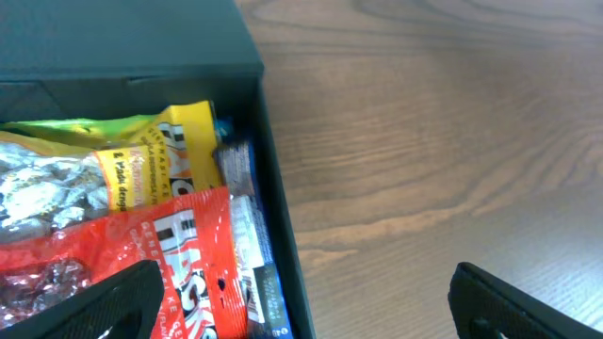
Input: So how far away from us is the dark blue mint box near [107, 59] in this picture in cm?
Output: roughly 17 centimeters
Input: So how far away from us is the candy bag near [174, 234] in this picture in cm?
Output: roughly 16 centimeters
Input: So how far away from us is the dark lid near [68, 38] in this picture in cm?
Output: roughly 18 centimeters
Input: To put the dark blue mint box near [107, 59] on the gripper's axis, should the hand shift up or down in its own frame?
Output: up
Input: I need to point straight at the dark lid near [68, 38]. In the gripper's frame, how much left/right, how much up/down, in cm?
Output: 14 centimeters to the left / 6 centimeters up
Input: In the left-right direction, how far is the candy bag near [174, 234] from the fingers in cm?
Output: 7 centimeters to the left
